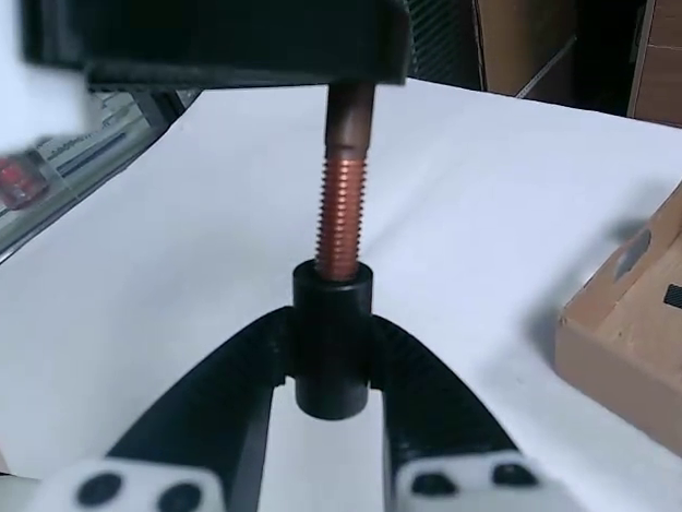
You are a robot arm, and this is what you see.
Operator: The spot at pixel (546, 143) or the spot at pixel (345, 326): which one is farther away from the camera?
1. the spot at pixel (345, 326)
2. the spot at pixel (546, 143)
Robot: 2
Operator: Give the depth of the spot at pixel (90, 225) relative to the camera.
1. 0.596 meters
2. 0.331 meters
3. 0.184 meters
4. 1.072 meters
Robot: 1
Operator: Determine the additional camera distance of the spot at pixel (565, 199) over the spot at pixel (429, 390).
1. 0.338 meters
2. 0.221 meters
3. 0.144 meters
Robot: 1
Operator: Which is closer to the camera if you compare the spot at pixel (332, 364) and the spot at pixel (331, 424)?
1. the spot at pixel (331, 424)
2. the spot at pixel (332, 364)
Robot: 2
